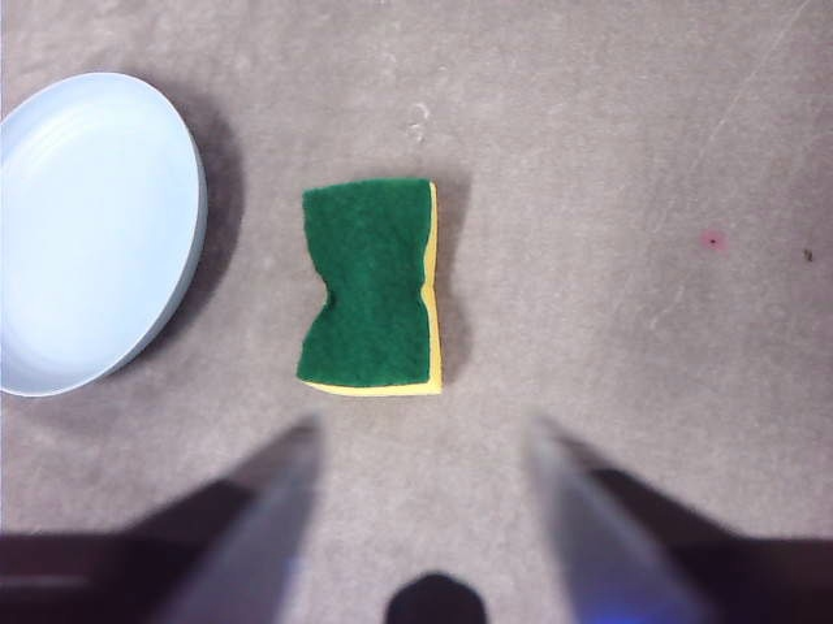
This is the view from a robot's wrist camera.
Tell me whether the sponge at (371, 287) or the plate at (91, 228) is closer to the end effector's fingertips. Answer: The sponge
